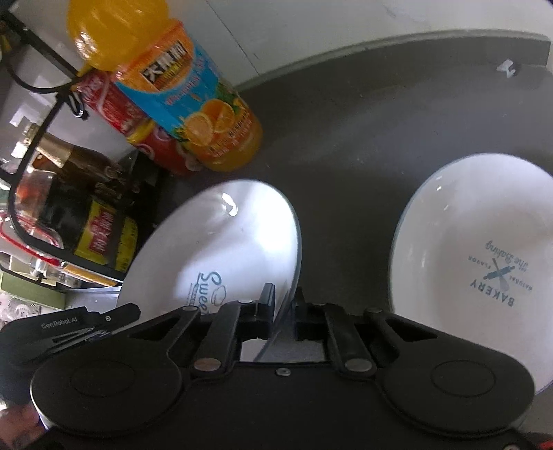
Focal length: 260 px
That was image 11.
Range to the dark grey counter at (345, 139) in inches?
9 in

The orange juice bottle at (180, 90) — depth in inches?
7 in

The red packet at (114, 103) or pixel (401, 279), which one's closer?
pixel (401, 279)

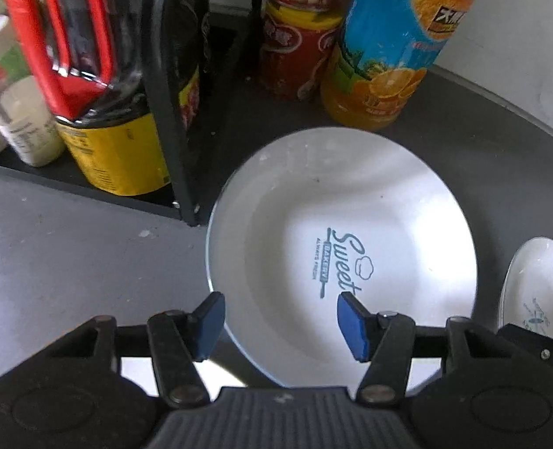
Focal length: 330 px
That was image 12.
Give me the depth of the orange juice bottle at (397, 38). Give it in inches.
8 in

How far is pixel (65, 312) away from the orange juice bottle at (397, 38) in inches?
12 in

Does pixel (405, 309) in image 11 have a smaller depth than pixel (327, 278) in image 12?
yes

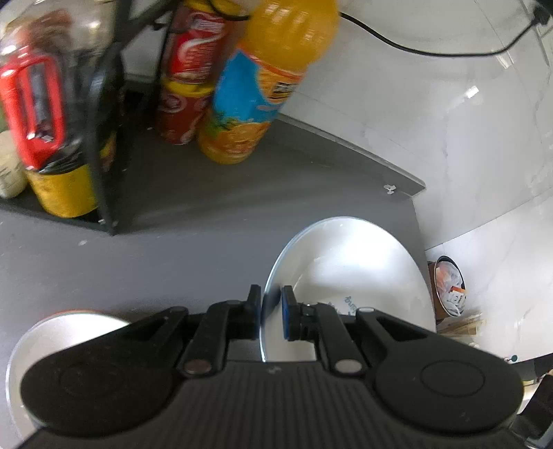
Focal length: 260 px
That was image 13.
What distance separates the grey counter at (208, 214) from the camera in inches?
12 in

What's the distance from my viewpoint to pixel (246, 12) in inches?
8 in

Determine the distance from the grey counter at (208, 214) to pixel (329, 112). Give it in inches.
10 in

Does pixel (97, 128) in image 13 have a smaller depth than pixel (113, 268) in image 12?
yes

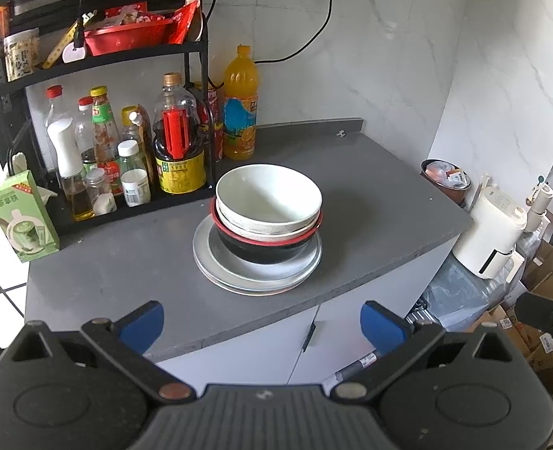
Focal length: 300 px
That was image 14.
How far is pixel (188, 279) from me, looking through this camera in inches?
18 in

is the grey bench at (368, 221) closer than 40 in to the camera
yes

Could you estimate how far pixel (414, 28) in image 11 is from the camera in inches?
7 in

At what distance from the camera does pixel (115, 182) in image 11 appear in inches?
11 in

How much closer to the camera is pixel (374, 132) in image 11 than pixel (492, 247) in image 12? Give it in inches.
2 in

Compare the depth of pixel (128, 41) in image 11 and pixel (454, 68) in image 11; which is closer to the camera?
pixel (128, 41) in image 11

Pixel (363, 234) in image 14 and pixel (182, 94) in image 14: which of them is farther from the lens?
pixel (363, 234) in image 14

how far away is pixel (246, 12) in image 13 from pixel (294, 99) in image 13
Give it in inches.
7 in

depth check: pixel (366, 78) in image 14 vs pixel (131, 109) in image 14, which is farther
pixel (366, 78) in image 14

